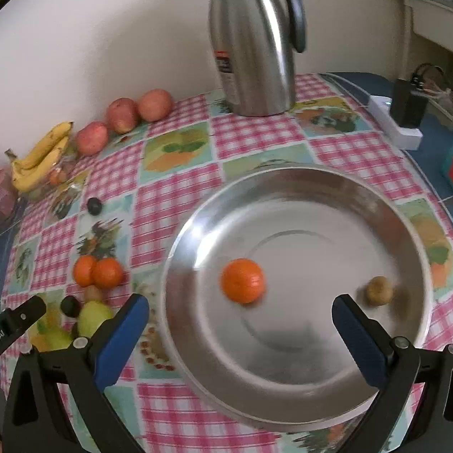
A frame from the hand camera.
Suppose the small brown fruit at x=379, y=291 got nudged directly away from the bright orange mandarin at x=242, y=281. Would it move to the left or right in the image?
right
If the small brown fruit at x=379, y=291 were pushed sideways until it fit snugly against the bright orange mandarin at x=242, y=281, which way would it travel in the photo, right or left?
left
